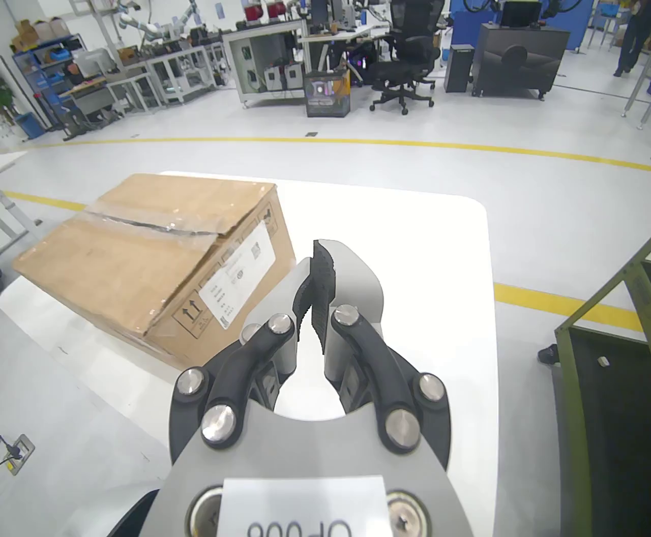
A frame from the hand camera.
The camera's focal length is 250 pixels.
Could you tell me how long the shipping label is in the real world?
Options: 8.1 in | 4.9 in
4.9 in

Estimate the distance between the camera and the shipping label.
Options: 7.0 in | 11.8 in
11.8 in

